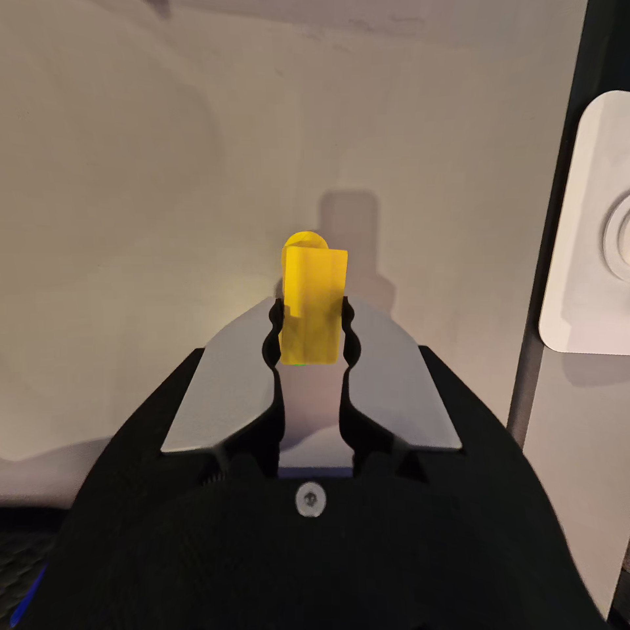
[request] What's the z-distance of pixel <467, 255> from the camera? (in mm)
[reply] 238
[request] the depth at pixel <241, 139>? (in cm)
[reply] 20.8
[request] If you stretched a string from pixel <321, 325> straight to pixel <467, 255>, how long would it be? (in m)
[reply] 0.178
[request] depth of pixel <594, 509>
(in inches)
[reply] 11.6
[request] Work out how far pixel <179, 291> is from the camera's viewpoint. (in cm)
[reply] 22.3
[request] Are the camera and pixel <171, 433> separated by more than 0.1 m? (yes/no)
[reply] No.
